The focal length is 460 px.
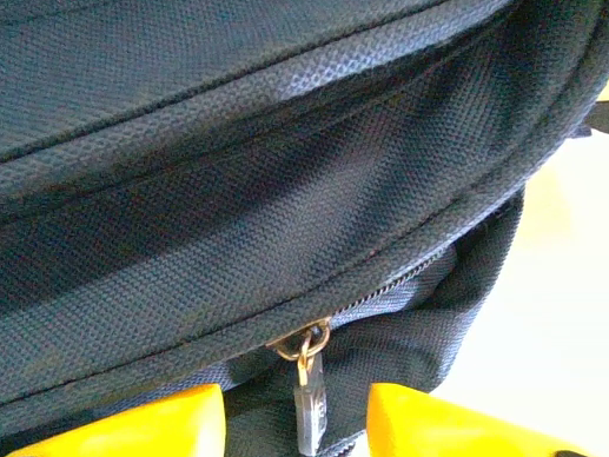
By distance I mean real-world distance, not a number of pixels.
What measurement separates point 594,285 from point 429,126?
0.929 ft

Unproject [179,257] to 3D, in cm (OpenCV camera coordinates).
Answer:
(-2.0, 0.5, 7.3)

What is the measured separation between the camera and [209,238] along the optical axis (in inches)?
2.91

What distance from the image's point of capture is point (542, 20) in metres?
0.076

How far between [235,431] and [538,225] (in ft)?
0.803

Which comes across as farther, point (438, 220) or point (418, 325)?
point (418, 325)

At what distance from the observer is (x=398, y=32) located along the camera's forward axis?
0.214 feet

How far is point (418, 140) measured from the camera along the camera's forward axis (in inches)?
3.04

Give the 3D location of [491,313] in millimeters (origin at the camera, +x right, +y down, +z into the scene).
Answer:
(105, 48, 262)

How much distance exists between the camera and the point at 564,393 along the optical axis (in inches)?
11.03

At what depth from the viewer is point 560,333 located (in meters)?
0.284

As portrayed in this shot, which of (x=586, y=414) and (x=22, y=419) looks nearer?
(x=22, y=419)

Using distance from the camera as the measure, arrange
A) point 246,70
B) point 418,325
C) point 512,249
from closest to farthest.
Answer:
point 246,70 → point 418,325 → point 512,249

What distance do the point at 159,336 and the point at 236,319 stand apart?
1.2cm

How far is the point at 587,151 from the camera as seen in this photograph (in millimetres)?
310

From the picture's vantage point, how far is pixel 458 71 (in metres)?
0.078

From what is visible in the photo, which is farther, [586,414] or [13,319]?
[586,414]

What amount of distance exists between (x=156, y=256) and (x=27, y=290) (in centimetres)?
2.0

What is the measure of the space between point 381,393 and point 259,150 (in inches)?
1.91

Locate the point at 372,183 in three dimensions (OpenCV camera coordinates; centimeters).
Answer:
(1.1, -0.7, 7.7)

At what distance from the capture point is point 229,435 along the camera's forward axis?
0.103 metres

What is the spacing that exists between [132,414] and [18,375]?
1.9 centimetres

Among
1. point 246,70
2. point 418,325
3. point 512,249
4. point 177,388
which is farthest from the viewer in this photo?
point 512,249
